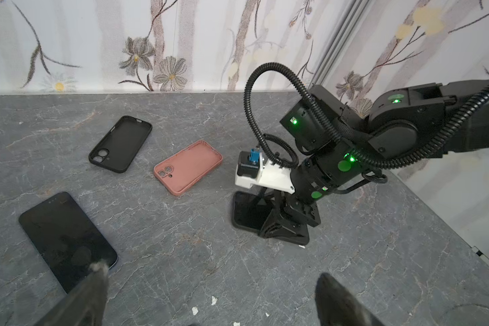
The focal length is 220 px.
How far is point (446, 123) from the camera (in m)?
0.218
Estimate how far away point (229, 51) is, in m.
0.693
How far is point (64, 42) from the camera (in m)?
0.509
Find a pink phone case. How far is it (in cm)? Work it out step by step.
Pixel: (185, 168)
Opposite edges: (177, 152), (199, 179)
Span in pixels = √((199 − 177)² + (179 − 152)²) = 35 px
Physical span ≈ 7.5 cm
Distance = focal length × physical span ÷ span in pixels = 220 × 7.5 ÷ 35 = 47.1 cm
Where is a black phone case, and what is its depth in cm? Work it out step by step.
Pixel: (122, 141)
Opposite edges: (106, 134), (136, 153)
Span in pixels = √((136 − 106)² + (153 − 134)²) = 36 px
Physical span ≈ 7.8 cm
Distance = focal length × physical span ÷ span in pixels = 220 × 7.8 ÷ 36 = 47.7 cm
